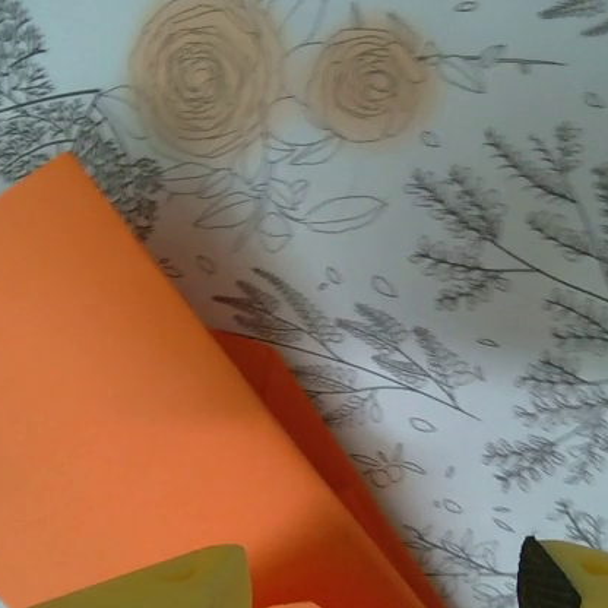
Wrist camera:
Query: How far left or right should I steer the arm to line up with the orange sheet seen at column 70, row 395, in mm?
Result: Left by 71 millimeters
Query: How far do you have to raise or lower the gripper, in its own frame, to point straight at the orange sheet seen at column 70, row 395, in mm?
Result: Up by 9 millimeters
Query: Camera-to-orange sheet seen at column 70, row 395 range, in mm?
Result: 127 millimeters
